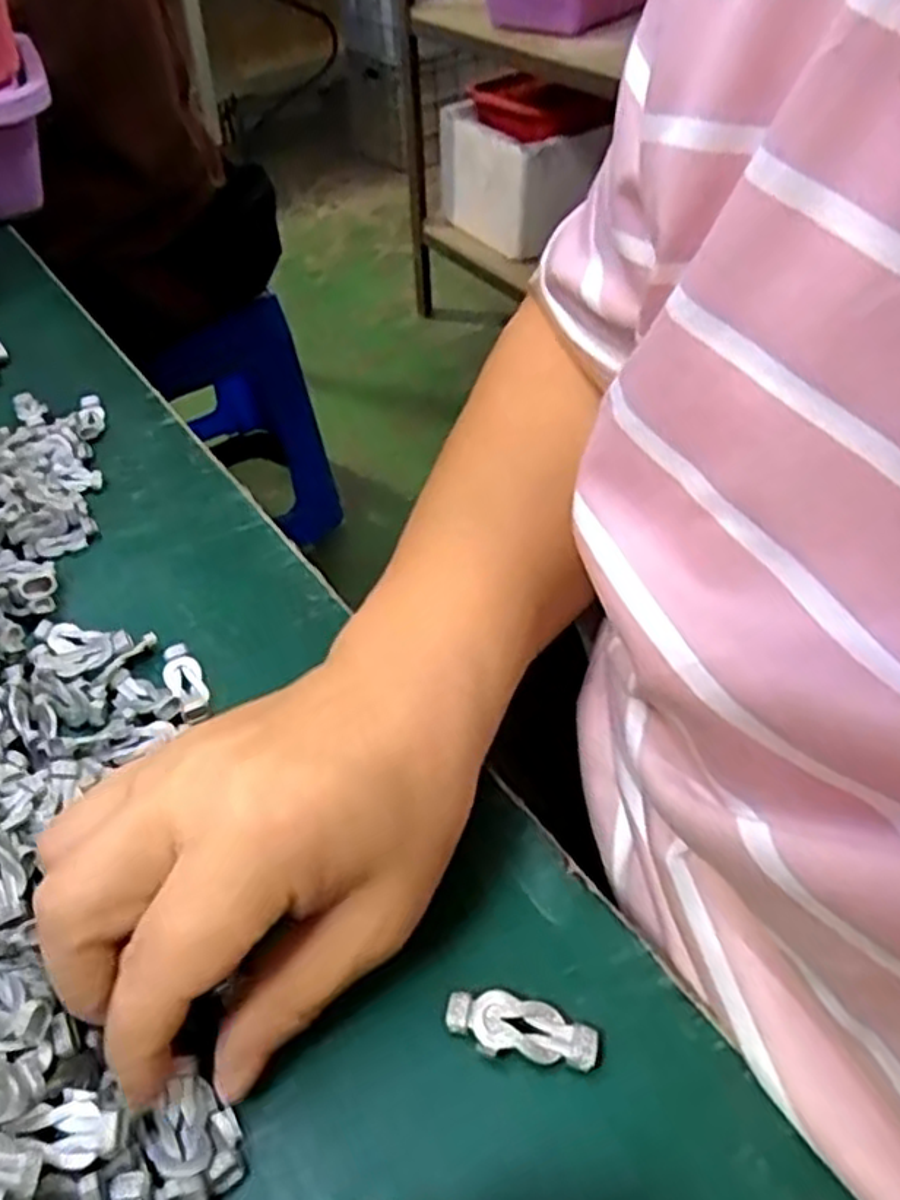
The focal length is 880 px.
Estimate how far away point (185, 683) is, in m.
0.319
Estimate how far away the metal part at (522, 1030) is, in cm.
22.4
